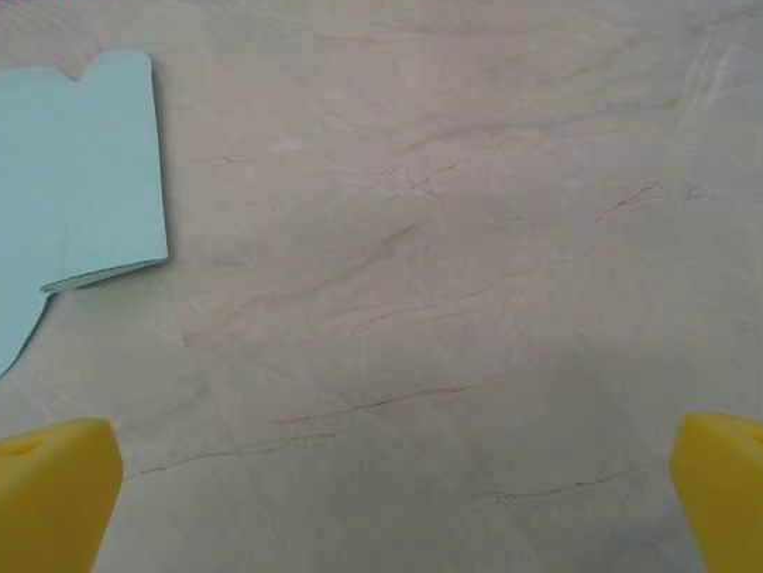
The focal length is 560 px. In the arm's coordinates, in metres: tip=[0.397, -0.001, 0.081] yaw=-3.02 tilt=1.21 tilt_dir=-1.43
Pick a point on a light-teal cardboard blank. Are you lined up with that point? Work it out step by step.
Light-teal cardboard blank: at (51, 202)
Spot straight below the gripper: (409, 552)
Offset right in the picture ≈ -0.154 m
Offset up in the picture ≈ 0.140 m
Picture right, in the arm's axes = (cos(yaw), sin(yaw)) = (cos(-3.02), sin(-3.02)) = (-0.993, -0.121)
Picture up, in the arm's axes = (-sin(yaw), cos(yaw)) = (0.121, -0.993)
Move = offset right × picture right + offset up × picture up = -0.154 × (-0.993, -0.121) + 0.140 × (0.121, -0.993) = (0.170, -0.120) m
Goal = tip + move = (0.397, -0.001) + (0.170, -0.120) = (0.567, -0.121) m
Length of the move = √(0.170² + (-0.120)²) = 0.208 m
Lined up (within 0.02 m)? 0.208 ≥ 0.02, so no
